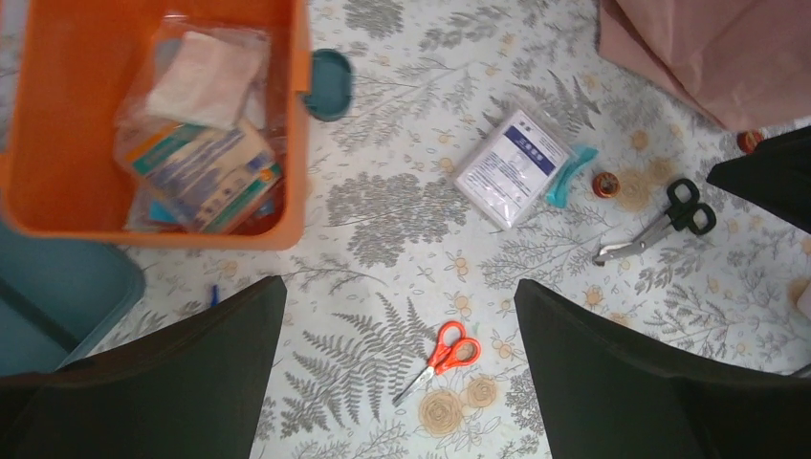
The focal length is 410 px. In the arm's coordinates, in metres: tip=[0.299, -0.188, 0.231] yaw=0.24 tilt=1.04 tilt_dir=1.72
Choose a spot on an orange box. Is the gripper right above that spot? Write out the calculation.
Orange box: at (66, 185)
Spot straight below the gripper: (366, 293)
Error right in the picture ≈ -0.205 m
Error up in the picture ≈ 0.068 m
Picture right, in the arm's axes = (cos(yaw), sin(yaw)) = (cos(0.24), sin(0.24)) = (0.971, 0.238)
Picture up, in the arm's axes = (-sin(yaw), cos(yaw)) = (-0.238, 0.971)
Move = error right × picture right + error up × picture up = -0.205 × (0.971, 0.238) + 0.068 × (-0.238, 0.971) = (-0.215, 0.017) m
Target = tip + move = (0.299, -0.188) + (-0.215, 0.017) = (0.084, -0.171) m
Distance to move = √((-0.215)² + 0.017²) = 0.216 m
Lined up (within 0.02 m)? 0.216 ≥ 0.02, so no
